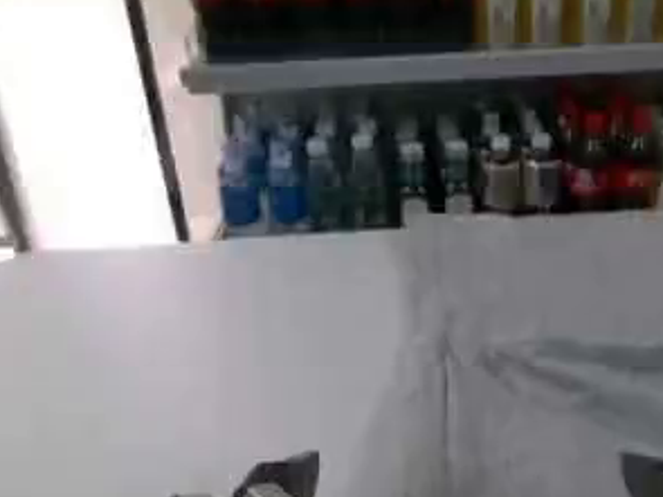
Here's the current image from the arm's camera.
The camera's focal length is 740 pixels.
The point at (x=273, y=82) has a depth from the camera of one thousand one hundred seventy-seven millimetres.
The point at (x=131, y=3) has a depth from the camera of one thousand fifty-five millimetres.
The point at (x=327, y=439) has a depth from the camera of two hundred ninety millimetres.
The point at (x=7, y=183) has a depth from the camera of one thousand nine hundred seventy millimetres.
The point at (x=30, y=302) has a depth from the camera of four hundred seventeen millimetres.
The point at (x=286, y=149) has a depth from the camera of one thousand two hundred seventy-one millimetres.
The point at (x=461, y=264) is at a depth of four hundred four millimetres.
